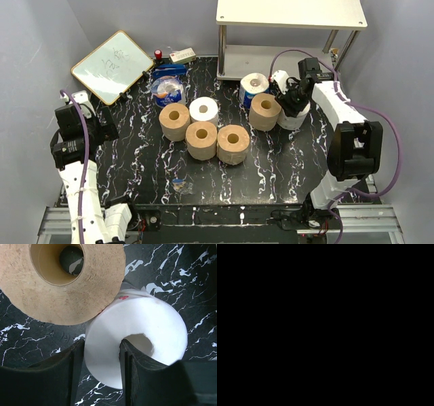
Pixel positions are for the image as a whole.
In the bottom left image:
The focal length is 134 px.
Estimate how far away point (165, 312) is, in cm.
12.0
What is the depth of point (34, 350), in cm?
25.1
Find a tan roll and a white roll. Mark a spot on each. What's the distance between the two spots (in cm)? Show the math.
Tan roll: at (68, 284), depth ≈ 11.0 cm
White roll: at (149, 325), depth ≈ 12.4 cm
Gap in the image plane ≈ 7.9 cm
Depth gap = 12.4 - 11.0 = 1.4 cm
Straight-line distance = √(gap in the image plane² + depth gap²) = √(7.9² + 1.4²) = 8.0 cm
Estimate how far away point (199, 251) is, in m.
0.210
